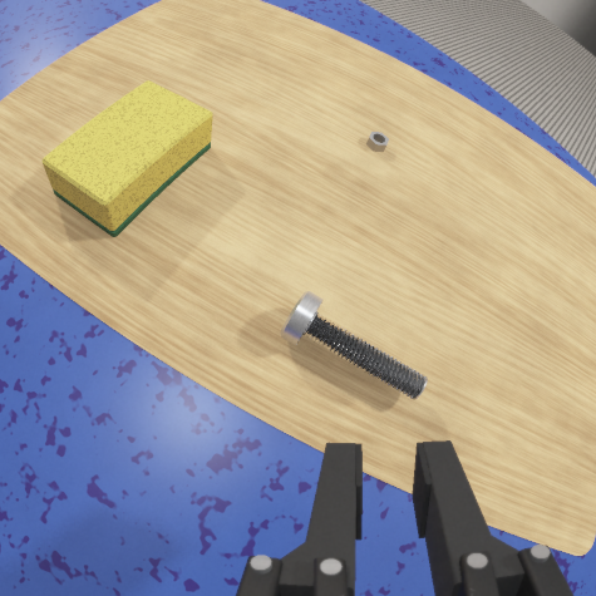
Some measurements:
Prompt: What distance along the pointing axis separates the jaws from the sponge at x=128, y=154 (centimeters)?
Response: Looks like 12.0 centimeters.

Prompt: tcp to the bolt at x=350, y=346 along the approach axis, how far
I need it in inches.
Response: Roughly 4.0 inches ahead of the tips.

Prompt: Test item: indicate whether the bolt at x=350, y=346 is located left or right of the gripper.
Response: Looks like left.

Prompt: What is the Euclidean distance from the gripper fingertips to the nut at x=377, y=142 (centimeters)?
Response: 27.1 centimeters from the fingertips.

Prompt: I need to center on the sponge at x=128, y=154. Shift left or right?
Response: Hmm, left.

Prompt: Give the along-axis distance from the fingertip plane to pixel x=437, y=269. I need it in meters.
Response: Roughly 0.181 meters.

